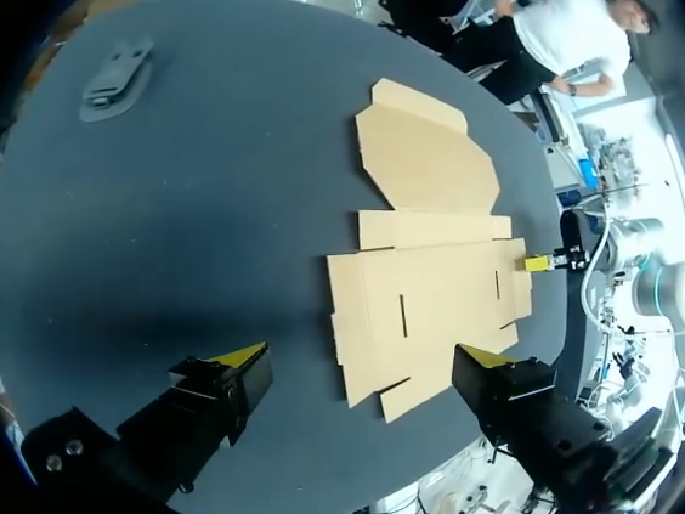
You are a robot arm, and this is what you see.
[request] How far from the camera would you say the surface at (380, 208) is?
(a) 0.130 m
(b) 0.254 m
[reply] b
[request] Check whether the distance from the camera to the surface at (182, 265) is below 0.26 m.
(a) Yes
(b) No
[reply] a
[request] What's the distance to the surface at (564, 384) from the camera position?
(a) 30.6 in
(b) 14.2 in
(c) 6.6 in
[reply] a
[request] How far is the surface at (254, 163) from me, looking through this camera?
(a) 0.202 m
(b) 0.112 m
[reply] a
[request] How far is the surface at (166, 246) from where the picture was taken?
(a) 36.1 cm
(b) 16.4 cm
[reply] b
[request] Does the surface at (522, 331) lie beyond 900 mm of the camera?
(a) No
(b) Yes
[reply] a
